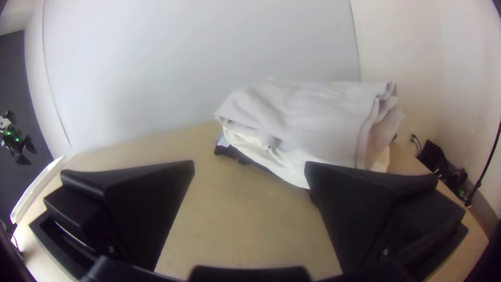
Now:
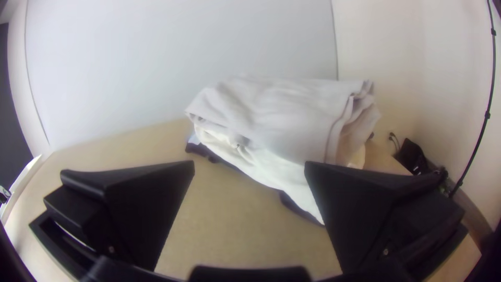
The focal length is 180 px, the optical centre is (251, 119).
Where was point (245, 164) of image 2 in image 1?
[276, 166]
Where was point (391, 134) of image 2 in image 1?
[413, 136]
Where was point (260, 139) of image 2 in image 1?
[293, 140]
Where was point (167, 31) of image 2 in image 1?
[191, 37]
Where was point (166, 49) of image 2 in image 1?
[191, 54]
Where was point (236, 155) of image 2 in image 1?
[267, 157]
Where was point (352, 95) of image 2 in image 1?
[378, 97]
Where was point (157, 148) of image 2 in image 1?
[185, 151]
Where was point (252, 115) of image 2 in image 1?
[283, 117]
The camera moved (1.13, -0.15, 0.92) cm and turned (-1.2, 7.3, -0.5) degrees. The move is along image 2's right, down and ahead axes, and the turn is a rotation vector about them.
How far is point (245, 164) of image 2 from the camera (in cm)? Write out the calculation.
In image 1: (276, 166)
Lens distortion: small
With the camera's turn undone = (276, 166) rotated by (1.2, -7.3, 0.5) degrees = (252, 162)
Disparity in x = 252 - 245 = 7 px, too small to triangulate
Estimated depth: about 24.8 cm
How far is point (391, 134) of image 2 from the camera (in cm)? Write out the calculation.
In image 1: (413, 136)
Lens distortion: too large to triangulate
Estimated depth: about 99.2 cm
